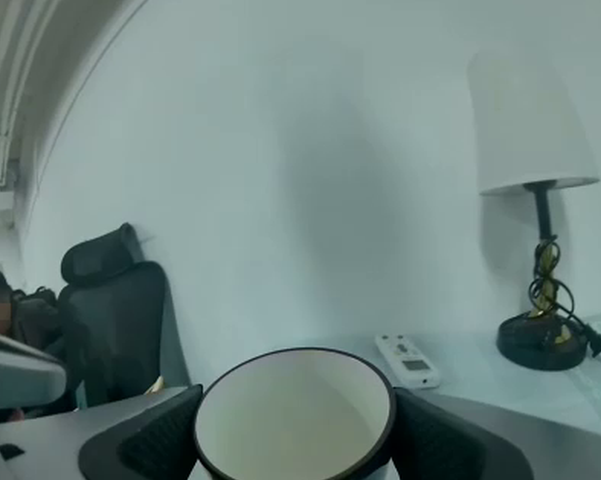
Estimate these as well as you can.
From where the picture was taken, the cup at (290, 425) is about 7 centimetres away.
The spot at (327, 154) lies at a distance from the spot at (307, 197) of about 8 centimetres.
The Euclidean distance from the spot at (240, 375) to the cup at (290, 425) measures 3 centimetres.
